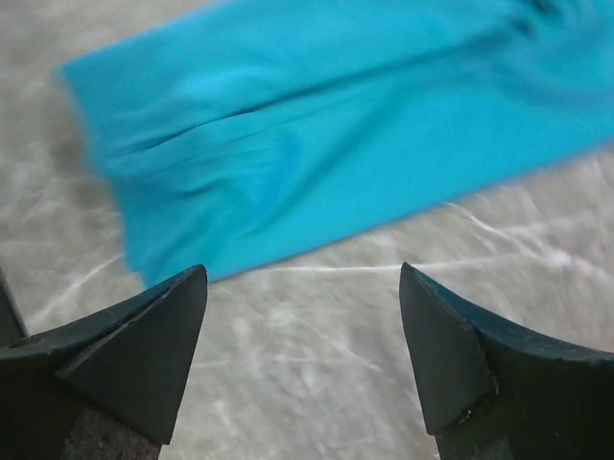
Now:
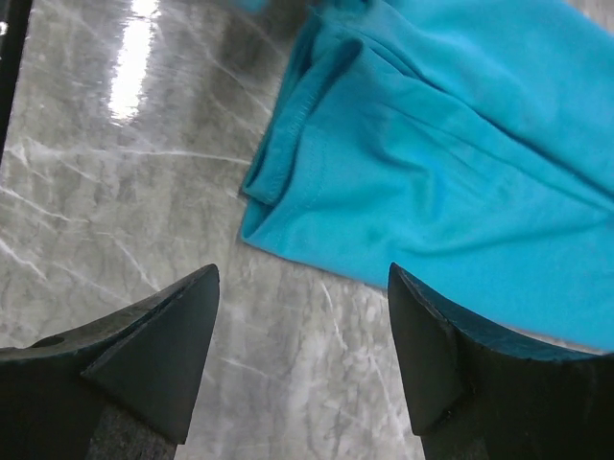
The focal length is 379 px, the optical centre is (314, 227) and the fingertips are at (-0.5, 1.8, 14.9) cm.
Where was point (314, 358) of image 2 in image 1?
[246, 335]
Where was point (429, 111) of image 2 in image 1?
[186, 150]
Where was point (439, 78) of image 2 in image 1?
[177, 126]
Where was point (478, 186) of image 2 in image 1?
[267, 157]
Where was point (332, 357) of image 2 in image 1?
[257, 328]
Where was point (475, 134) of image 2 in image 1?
[236, 130]
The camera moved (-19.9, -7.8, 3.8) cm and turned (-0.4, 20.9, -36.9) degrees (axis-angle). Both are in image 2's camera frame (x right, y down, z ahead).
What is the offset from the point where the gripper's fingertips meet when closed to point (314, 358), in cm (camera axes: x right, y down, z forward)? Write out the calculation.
In image 1: (246, 335)
Lens distortion: small
Corrected for the turn = (246, 335) rotated by (0.4, -20.9, 36.9) degrees = (32, 229)
Parallax in x = 32 - 314 = -282 px
Pixels from centre = 32 - 314 = -282 px
Depth = (focal length * move right - pixels from centre * move ahead) / parallax = (379 * (-19.9) - (-282) * 3.8) / (-282) = (-7542.1 - (-1071.6)) / (-282) = -6470.5 / (-282) = 22.9 cm
Right of the camera = (x - centre x) * depth / focal length = (314 - 314) * 22.9 / 379 = 0.0 cm
Down from the camera = (y - centre y) * depth / focal length = (358 - 227) * 22.9 / 379 = 7.9 cm
From the fingertips = (right, down, depth) - fingertips = (0.0, 7.9, 22.9) - (-0.5, 1.8, 14.9) = (0.5, 6.1, 8.0) cm
If I closed now, would that point be between the fingertips? no
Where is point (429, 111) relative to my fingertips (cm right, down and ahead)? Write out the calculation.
In image 1: (186, 150)
Lens distortion: small
Corrected for the turn = (186, 150) rotated by (0.4, -20.9, 36.9) degrees = (108, 12)
Parallax in x = 108 - 429 = -321 px
Pixels from centre = 108 - 314 = -206 px
Depth = (focal length * move right - pixels from centre * move ahead) / parallax = (379 * (-19.9) - (-206) * 3.8) / (-321) = (-7542.1 - (-782.8)) / (-321) = -6759.3 / (-321) = 21.1 cm
Right of the camera = (x - centre x) * depth / focal length = (429 - 314) * 21.1 / 379 = 6.4 cm
Down from the camera = (y - centre y) * depth / focal length = (111 - 227) * 21.1 / 379 = -6.5 cm
From the fingertips = (right, down, depth) - fingertips = (6.4, -6.5, 21.1) - (-0.5, 1.8, 14.9) = (6.9, -8.3, 6.2) cm
If I closed now, would that point be between the fingertips? no
